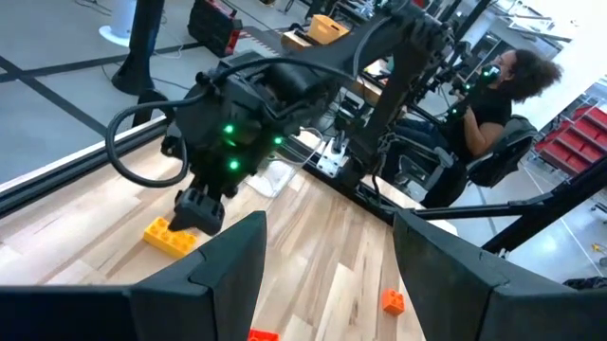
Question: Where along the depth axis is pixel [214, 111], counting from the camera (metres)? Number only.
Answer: 0.315

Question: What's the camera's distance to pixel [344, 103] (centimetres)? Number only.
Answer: 296.8

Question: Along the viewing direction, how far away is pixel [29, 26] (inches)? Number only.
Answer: 78.9

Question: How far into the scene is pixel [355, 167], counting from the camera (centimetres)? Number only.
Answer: 70.7

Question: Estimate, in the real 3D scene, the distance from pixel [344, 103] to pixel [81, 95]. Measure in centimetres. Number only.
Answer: 207.8

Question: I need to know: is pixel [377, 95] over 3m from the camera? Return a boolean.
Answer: False

